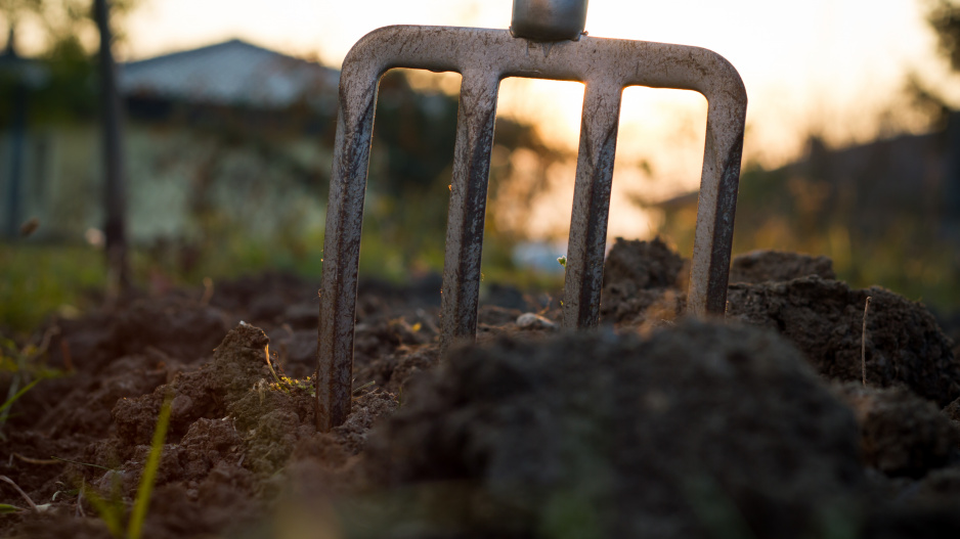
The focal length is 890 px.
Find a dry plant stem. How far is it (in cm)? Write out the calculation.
Pixel: (864, 343)
Endpoints: (864, 387), (867, 296)
Size in the image = sqrt((867 - 864)**2 + (387 - 296)**2) = 91 px
Real size ~ 5.0 cm
Depth = focal length * real size / size in the image = 890 * 5.0 / 91 = 48.9 cm
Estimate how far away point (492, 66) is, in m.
0.516
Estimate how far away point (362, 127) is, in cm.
49.5
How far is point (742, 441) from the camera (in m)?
0.319
